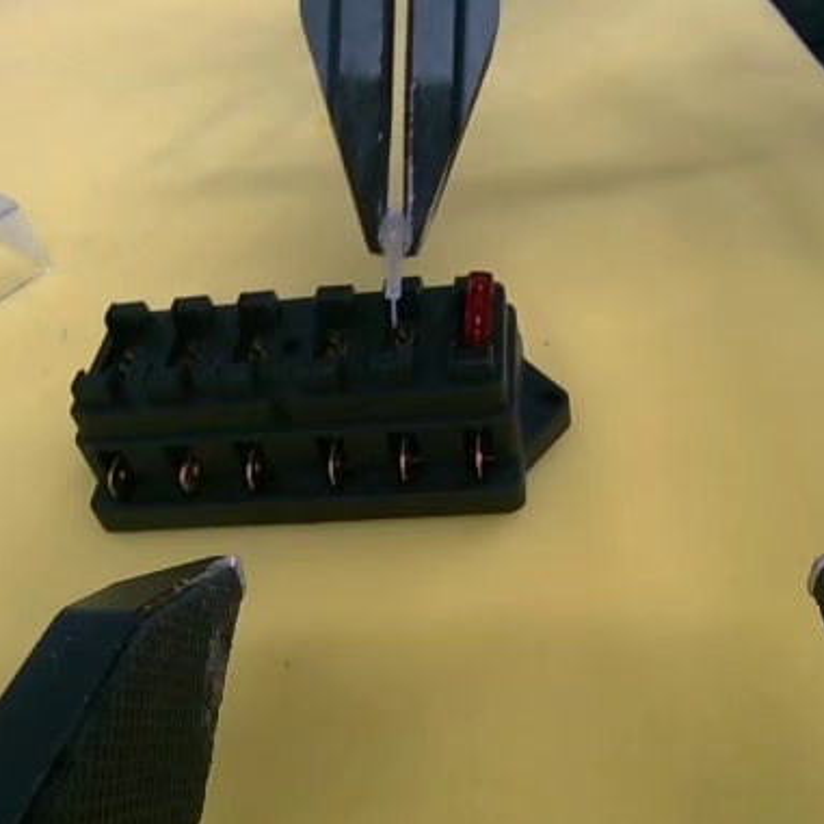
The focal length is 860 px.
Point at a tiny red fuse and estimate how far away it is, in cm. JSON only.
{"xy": [479, 319], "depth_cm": 16.0}
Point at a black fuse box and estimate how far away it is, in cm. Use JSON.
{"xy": [267, 409], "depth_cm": 16.1}
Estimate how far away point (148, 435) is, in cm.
16.8
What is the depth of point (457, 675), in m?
0.144
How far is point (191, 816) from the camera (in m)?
0.084
